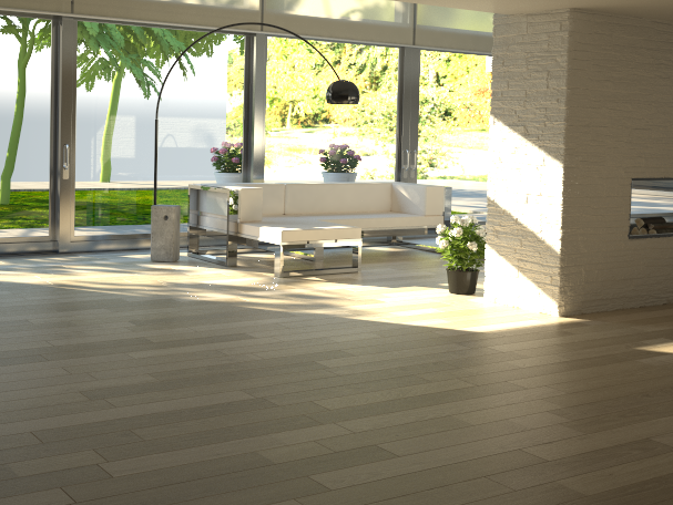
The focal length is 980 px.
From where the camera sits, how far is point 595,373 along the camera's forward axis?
4817 millimetres

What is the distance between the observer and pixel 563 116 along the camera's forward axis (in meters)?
6.15

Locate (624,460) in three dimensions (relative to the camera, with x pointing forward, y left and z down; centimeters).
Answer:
(355, -102, 73)

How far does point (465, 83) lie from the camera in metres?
11.0

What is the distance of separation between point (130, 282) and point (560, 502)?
4.65 metres

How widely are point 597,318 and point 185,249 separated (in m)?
4.26

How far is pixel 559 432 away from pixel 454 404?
51 centimetres

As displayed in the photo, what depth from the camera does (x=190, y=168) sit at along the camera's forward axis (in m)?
9.30

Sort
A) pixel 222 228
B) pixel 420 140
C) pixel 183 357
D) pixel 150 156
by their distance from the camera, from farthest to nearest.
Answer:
1. pixel 420 140
2. pixel 150 156
3. pixel 222 228
4. pixel 183 357

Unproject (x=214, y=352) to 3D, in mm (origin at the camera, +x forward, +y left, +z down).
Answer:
(5042, 619, 506)

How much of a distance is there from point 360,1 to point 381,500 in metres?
7.64

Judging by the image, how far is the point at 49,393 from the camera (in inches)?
165

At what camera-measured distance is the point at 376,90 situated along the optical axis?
10.3m

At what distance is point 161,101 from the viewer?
9.05 meters

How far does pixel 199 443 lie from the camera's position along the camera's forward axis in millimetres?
3605

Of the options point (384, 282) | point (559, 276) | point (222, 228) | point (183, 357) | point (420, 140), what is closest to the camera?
point (183, 357)

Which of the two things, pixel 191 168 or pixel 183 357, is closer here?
pixel 183 357

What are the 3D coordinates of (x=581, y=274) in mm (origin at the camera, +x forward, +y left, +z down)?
(6367, -1580, 137)

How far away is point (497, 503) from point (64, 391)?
202 centimetres

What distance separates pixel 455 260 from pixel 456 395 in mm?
2789

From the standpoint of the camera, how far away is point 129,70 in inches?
348

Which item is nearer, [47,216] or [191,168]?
[47,216]
